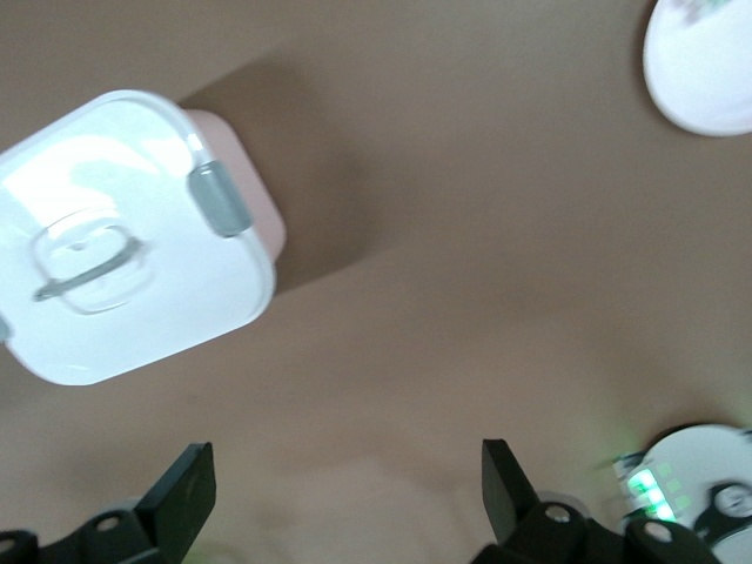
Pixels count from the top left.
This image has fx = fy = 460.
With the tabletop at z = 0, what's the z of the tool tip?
0.412 m.
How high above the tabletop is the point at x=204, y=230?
0.151 m.
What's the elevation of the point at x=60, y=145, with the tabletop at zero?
0.149 m.
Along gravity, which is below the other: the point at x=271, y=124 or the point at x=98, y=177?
The point at x=271, y=124.
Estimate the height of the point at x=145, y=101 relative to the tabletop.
0.142 m.
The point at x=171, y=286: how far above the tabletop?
0.149 m.
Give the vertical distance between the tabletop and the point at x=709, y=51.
0.000 m.
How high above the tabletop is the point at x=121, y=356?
0.145 m.
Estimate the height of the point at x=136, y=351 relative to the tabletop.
0.145 m.
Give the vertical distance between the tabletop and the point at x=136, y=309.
0.147 m.
